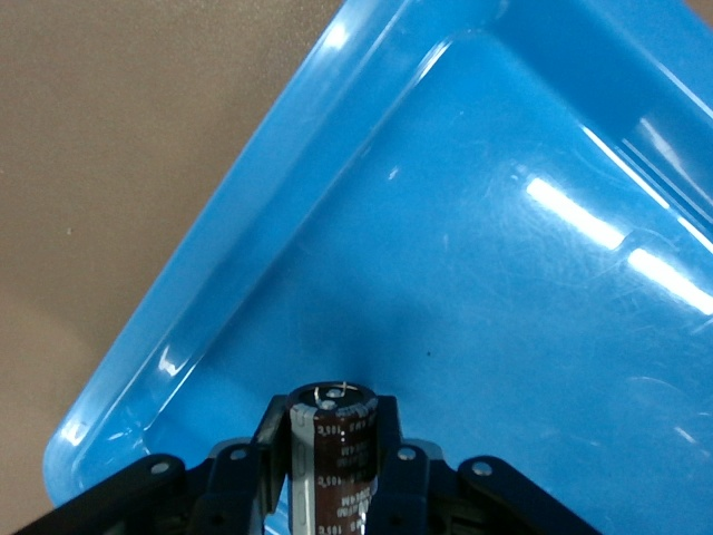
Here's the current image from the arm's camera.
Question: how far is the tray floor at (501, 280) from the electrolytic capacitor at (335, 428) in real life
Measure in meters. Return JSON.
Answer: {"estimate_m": 0.075}

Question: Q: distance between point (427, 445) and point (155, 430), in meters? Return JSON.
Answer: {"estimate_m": 0.123}

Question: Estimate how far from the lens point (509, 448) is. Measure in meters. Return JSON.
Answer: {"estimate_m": 0.171}

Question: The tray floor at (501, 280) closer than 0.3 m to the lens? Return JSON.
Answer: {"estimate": true}

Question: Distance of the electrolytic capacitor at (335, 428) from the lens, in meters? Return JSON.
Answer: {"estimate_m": 0.131}

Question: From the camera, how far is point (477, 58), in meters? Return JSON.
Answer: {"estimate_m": 0.131}

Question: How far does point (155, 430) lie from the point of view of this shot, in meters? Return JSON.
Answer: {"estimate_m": 0.186}

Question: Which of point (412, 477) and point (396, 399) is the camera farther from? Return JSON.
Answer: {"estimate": "point (396, 399)"}

